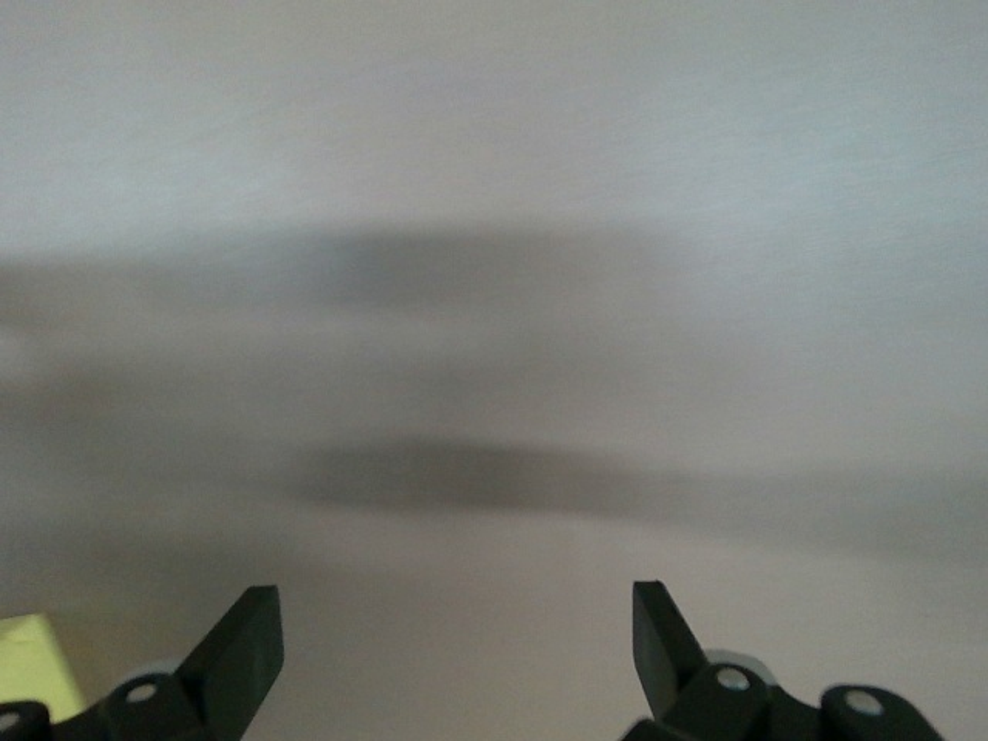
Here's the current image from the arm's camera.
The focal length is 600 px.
Query: Would the gripper have to move left or right to meet the yellow block at column 36, row 672?
Result: left
Query: From the camera, how far is the yellow block at column 36, row 672? Round it.
Result: approx. 32cm
